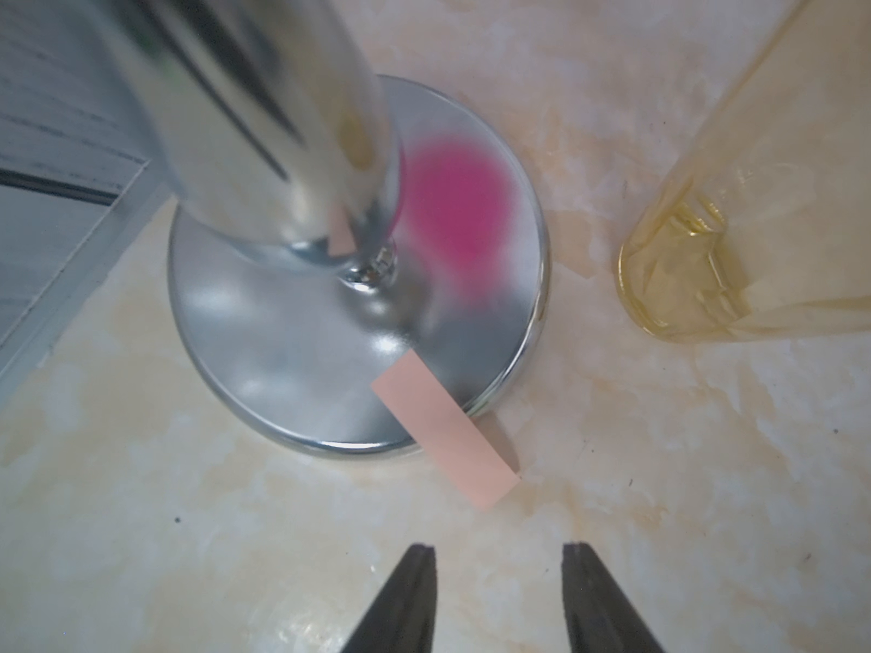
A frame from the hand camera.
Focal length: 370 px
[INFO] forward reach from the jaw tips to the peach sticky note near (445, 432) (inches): 1.9
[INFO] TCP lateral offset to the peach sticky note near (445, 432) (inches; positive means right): -0.6
